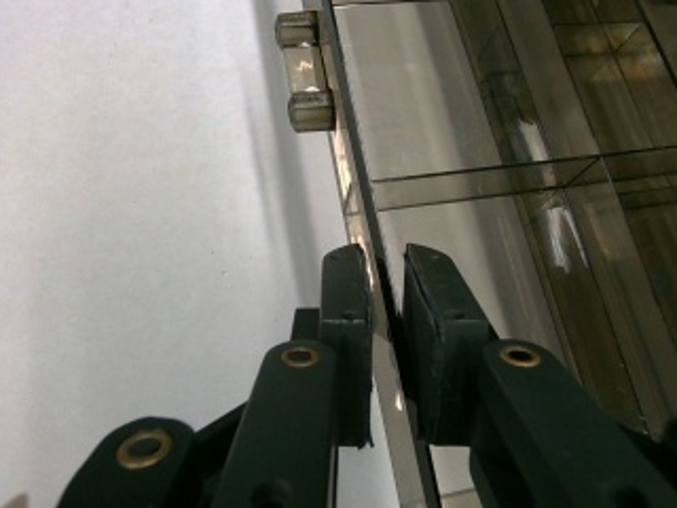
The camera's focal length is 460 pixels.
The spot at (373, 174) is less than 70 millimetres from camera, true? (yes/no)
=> No.
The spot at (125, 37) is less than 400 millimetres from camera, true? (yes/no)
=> Yes.
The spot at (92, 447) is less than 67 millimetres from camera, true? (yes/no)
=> No.
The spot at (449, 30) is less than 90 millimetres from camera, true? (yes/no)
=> No.
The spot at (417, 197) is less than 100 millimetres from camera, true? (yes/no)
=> No.
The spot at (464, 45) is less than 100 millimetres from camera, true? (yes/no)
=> No.
